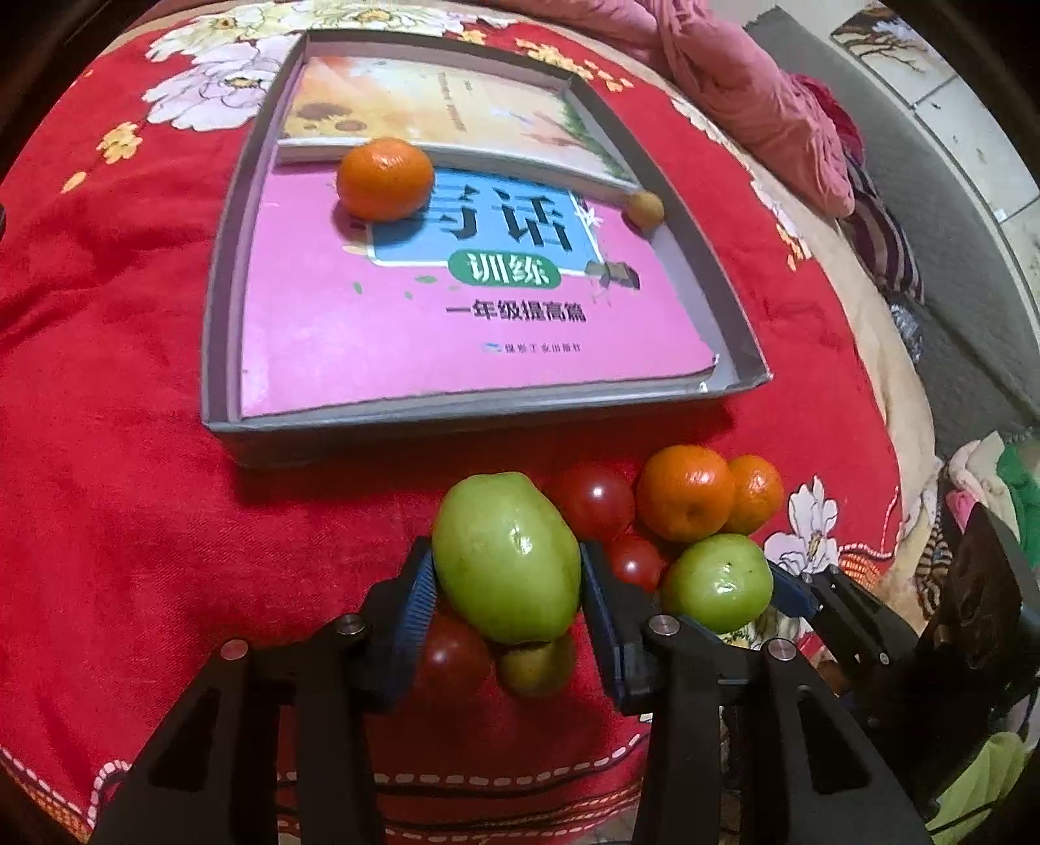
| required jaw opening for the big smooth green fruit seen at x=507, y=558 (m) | 0.040 |
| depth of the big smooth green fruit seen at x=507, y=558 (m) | 0.097 |
